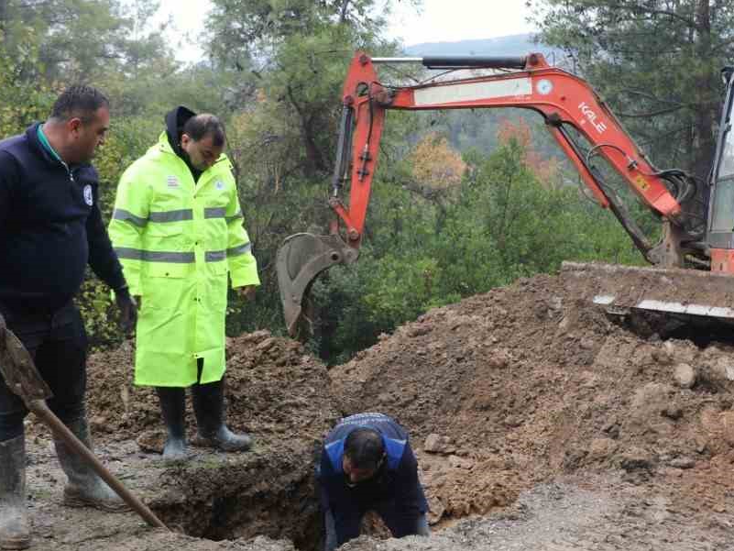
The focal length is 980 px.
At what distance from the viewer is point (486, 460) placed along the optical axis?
6.29 meters

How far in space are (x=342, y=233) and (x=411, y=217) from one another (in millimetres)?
8414

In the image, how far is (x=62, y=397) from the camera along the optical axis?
441 cm

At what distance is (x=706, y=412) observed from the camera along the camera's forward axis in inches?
223

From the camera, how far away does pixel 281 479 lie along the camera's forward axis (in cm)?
573

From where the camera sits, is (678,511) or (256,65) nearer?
(678,511)

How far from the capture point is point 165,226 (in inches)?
190

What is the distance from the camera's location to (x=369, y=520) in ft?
19.0

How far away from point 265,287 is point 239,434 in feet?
35.7

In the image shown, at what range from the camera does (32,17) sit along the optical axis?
83.1 feet

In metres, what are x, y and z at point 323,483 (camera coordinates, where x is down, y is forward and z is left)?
(1.07, 5.08, 0.22)

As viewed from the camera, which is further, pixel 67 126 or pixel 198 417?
pixel 198 417

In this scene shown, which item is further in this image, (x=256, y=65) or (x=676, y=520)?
(x=256, y=65)

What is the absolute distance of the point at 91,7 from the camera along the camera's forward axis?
2578 cm

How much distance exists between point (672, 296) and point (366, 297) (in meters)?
7.63

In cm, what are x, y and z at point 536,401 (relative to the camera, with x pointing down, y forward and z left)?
(92, 713, -124)

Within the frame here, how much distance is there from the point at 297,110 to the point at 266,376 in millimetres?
10642

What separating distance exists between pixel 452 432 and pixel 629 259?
9.92m

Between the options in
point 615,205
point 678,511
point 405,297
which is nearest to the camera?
point 678,511

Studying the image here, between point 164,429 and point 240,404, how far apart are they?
600mm

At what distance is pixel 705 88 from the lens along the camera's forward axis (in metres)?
18.6

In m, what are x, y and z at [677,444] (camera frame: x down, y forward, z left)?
(0.93, 5.32, -1.71)

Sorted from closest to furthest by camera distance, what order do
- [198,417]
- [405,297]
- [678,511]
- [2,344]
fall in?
[2,344] → [678,511] → [198,417] → [405,297]
